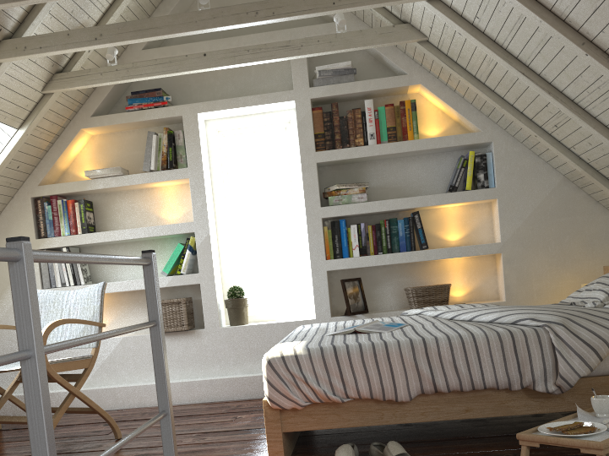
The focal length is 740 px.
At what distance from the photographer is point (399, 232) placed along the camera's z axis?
4.55 meters

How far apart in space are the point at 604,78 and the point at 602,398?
1.30 meters

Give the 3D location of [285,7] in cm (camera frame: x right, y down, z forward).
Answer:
(-9, -98, 349)

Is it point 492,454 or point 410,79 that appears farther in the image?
point 410,79

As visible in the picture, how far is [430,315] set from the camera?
3554 mm

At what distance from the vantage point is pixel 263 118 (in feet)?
15.9

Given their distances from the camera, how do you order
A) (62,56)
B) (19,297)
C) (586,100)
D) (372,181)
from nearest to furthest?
(19,297) < (586,100) < (62,56) < (372,181)

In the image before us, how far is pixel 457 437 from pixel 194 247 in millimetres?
2291

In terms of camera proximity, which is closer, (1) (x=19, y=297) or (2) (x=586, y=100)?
(1) (x=19, y=297)

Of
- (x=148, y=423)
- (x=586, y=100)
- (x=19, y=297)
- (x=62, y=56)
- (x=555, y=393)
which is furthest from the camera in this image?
(x=62, y=56)

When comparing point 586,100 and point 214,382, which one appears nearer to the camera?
point 586,100

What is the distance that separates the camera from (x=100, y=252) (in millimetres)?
4871

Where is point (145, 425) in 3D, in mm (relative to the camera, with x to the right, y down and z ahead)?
(-396, 489, 1791)

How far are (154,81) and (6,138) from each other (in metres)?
1.07

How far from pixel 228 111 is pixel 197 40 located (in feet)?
1.79

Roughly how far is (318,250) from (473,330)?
1937 millimetres

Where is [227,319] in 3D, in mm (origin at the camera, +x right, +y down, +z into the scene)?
(-499, 593, 4778)

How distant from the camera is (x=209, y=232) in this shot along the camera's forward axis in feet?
15.1

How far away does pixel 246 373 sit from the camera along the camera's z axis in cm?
454

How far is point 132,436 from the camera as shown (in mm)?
1677

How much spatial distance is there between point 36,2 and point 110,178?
1789 mm

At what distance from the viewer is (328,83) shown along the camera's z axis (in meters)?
4.62

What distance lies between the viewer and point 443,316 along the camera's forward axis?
11.2 feet
